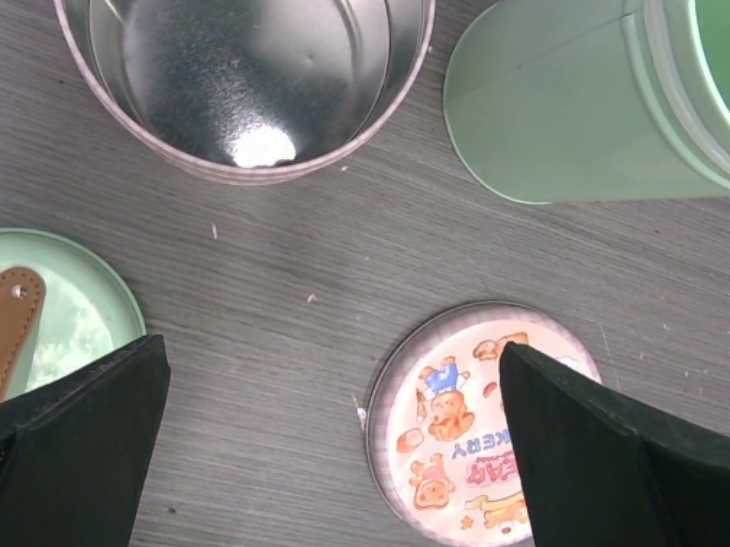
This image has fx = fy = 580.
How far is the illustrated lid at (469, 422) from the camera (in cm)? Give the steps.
Actual size ≈ 12.7 cm
Endpoints: (421, 530), (521, 307)
Size in pixels = √((521 - 421)² + (530 - 307)²) = 244 px
Depth = focal length · actual size / size in pixels = 580 · 12.7 / 244 = 30.2 cm
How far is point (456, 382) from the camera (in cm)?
29.1
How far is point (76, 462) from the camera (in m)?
0.098
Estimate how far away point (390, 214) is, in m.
0.288
